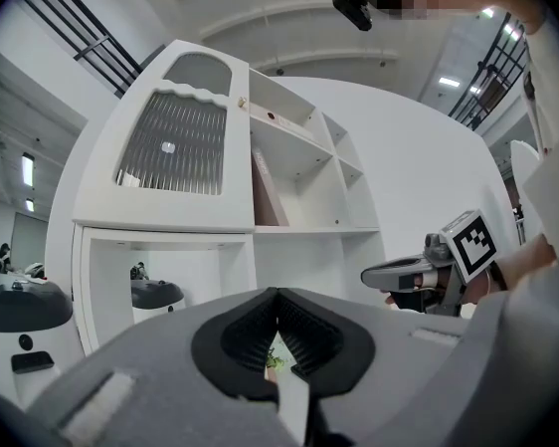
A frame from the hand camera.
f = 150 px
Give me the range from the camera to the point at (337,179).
0.562 m

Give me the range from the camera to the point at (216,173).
0.255 m

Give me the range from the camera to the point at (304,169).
0.660 m

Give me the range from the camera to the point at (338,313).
0.073 m

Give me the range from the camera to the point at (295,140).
0.470 m

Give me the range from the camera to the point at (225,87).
0.309 m

